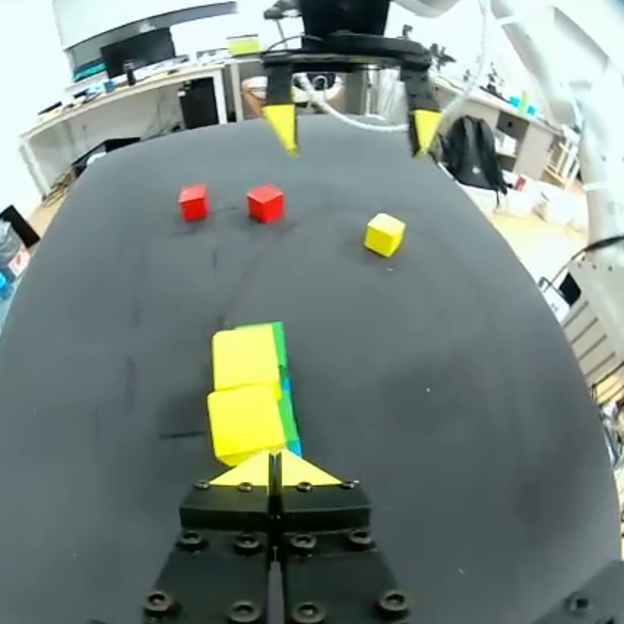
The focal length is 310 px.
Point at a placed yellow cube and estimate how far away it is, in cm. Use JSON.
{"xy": [246, 360], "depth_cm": 14.9}
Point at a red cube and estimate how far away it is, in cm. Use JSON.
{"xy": [265, 199], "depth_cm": 32.0}
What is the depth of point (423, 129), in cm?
16.1
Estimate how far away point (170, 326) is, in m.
0.273
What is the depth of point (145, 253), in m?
0.331
